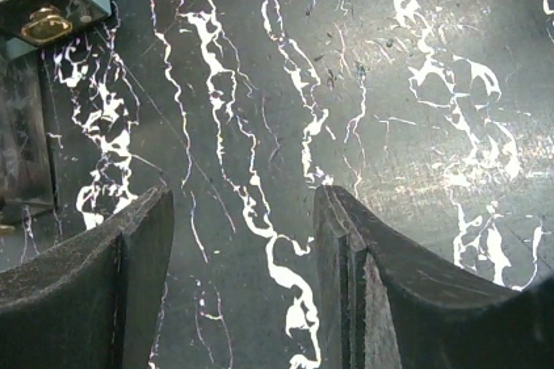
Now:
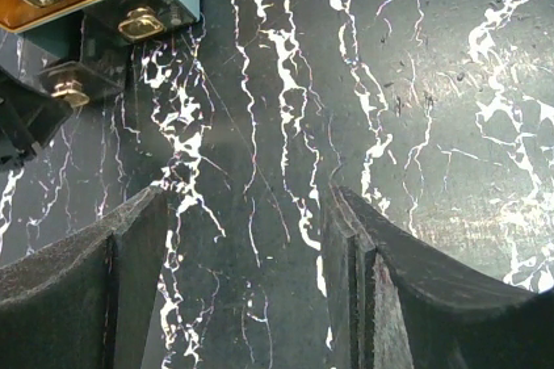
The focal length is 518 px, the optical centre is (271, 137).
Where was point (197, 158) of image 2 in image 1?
[127, 157]
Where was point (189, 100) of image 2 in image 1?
[111, 96]
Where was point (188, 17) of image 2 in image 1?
[98, 13]
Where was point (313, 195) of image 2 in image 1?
[254, 181]
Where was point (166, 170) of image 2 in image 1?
[95, 173]
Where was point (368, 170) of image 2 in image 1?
[307, 148]
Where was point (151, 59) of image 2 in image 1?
[64, 56]
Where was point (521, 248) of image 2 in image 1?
[467, 209]
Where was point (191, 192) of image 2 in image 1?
[125, 194]
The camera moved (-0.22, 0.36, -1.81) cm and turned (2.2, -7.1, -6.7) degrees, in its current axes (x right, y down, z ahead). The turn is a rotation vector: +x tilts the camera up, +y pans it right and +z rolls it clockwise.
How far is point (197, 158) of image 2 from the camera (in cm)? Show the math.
In image 1: (127, 157)
Lens distortion: small
With the camera's turn undone = (127, 157) rotated by (-2.2, 7.1, 6.7) degrees = (191, 163)
Shift in x = 191 - 197 = -6 px, too small to triangulate
Depth: about 44.1 cm
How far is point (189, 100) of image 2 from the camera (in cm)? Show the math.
In image 1: (111, 96)
Lens distortion: small
With the camera's turn undone = (111, 96) rotated by (-2.2, 7.1, 6.7) degrees = (184, 103)
Shift in x = 184 - 189 = -5 px, too small to triangulate
Depth: about 46.4 cm
